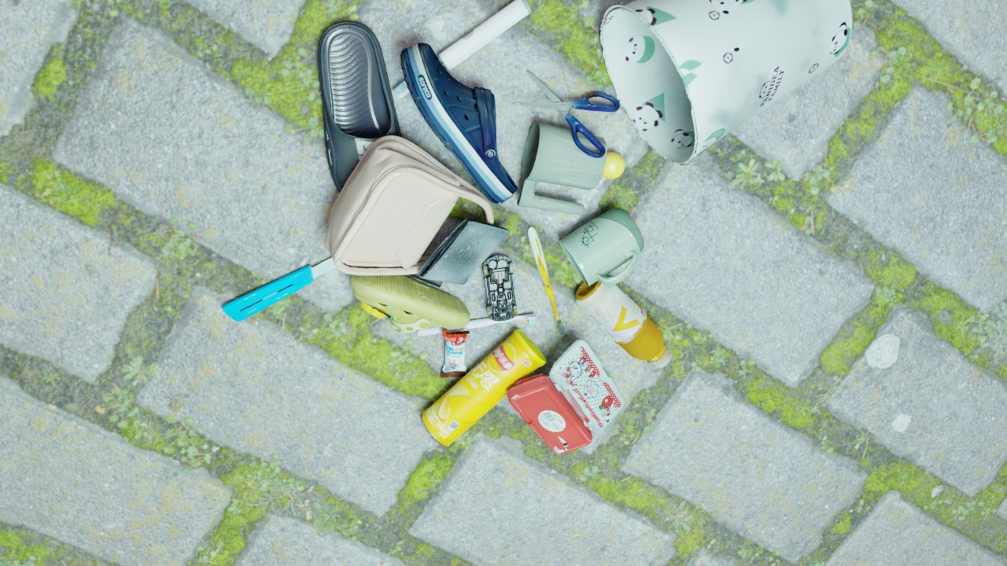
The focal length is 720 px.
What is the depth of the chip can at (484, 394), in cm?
114.8
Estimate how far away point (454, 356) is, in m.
1.126
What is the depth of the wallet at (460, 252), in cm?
105.8
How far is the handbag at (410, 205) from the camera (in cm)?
102.0
